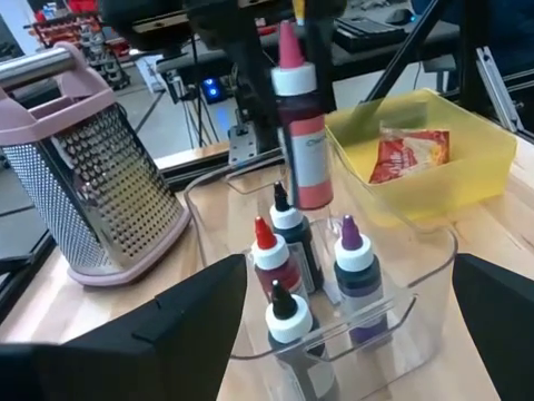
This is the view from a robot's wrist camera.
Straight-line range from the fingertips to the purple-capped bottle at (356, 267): 15 centimetres.
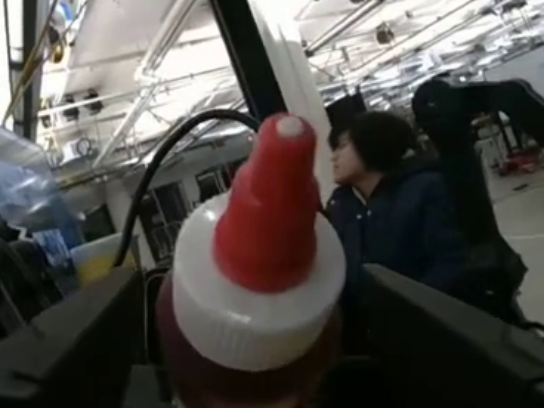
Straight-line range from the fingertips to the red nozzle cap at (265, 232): 5 centimetres.
